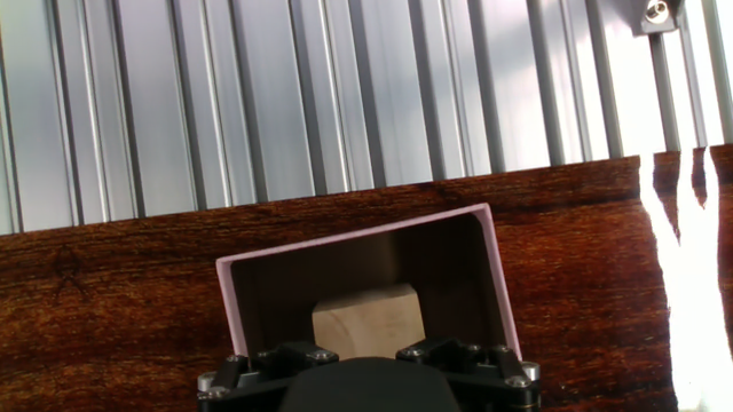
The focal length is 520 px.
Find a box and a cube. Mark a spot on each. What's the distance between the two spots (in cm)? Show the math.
Box: at (496, 269), depth ~ 27.7 cm
Cube: at (367, 318), depth ~ 28.2 cm
Offset across the image ~ 7.5 cm
Depth offset = 28.2 - 27.7 = 0.5 cm
Straight-line distance = sqrt(offset across the image**2 + depth offset**2) = sqrt(7.5**2 + 0.5**2) = 7.5 cm
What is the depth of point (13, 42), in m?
0.346
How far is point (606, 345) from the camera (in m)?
0.348
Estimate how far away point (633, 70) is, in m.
0.357
